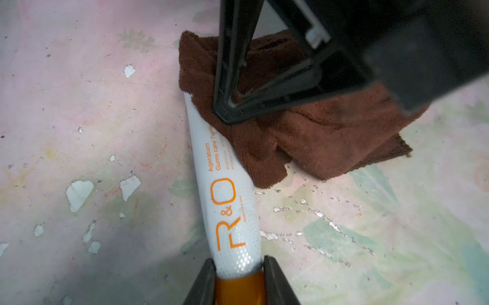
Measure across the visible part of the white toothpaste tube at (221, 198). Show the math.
Actual size ≈ 3.1 cm
Opposite edges: (200, 202), (254, 193)
Apparent size = √((254 − 200)² + (202 − 193)²) = 55 px
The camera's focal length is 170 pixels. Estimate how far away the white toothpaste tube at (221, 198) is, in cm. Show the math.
Distance = focal length × actual size / apparent size = 170 × 3.1 / 55 = 9.6 cm
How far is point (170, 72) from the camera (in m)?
0.143
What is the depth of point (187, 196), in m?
0.118
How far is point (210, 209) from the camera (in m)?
0.093
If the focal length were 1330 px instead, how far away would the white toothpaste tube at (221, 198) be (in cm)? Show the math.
Distance = focal length × actual size / apparent size = 1330 × 3.1 / 55 = 75.0 cm
